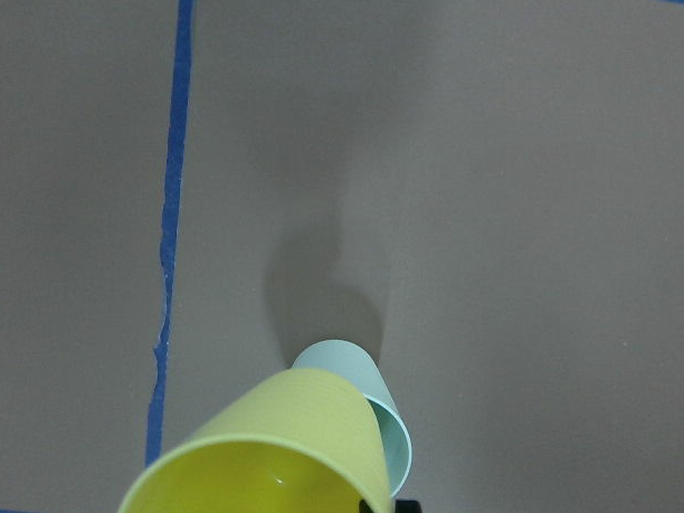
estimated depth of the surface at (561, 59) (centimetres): 29.8
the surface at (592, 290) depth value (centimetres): 33.5
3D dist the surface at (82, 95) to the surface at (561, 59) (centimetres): 27.8
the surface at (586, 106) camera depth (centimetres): 30.5
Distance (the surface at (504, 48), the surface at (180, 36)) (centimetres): 18.5
